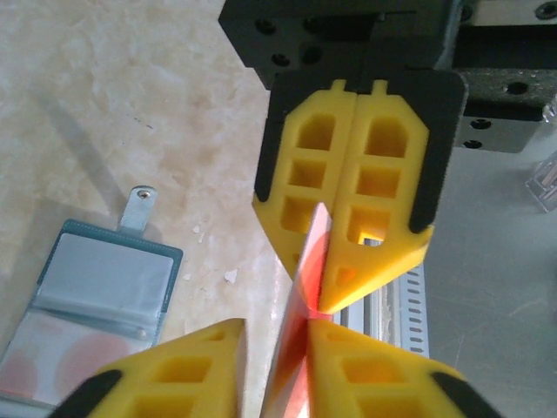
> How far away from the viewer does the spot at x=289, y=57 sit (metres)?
0.114
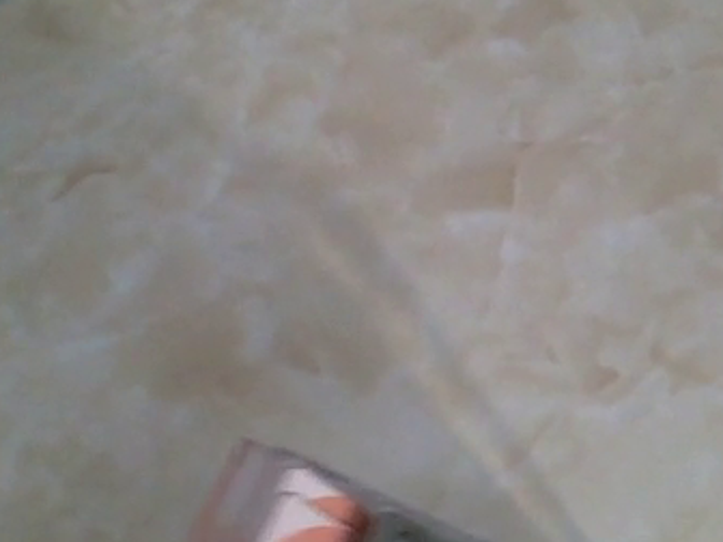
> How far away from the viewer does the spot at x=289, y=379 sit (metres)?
0.300
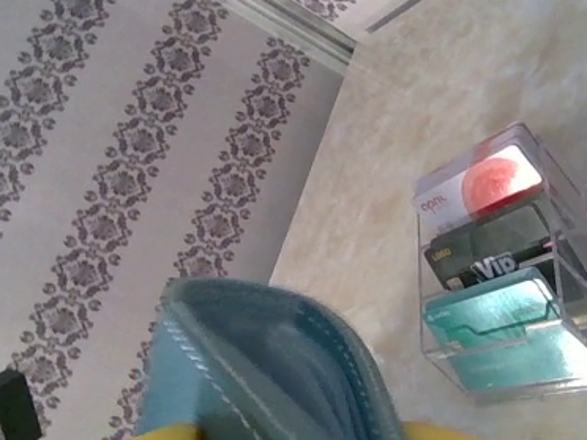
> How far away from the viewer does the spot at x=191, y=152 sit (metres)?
0.810
